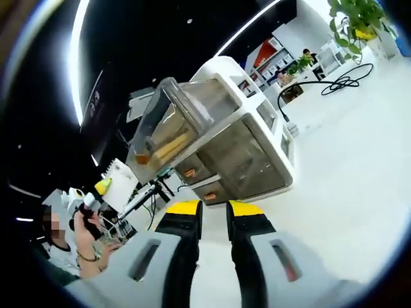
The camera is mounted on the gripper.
Q1. Give me the range from the camera to the surface at (277, 202). I need it in centimeters.
A1. 17.6 cm.

Q2. For the surface at (311, 223) and the white organiser at (237, 150), whose distance to the camera is larger?
A2. the white organiser at (237, 150)

Q3. What's the as-the-crow-flies distance from the white organiser at (237, 150) to the surface at (264, 42) (centimeters)?
A3. Roughly 516.4 cm in a straight line.

Q4. What depth does the camera see the surface at (184, 107) at (centimeters)?
A4. Approximately 10.5 cm.

Q5. is the surface at (296, 230) behind the surface at (288, 176) depth-wise
True or false?
A5. False.

Q6. Does the surface at (264, 42) sit beyond the 180 cm mark from the camera? True or false?
A6. True.

Q7. The surface at (228, 175) — depth (centimeters)?
A7. I'd say 23.2 cm.

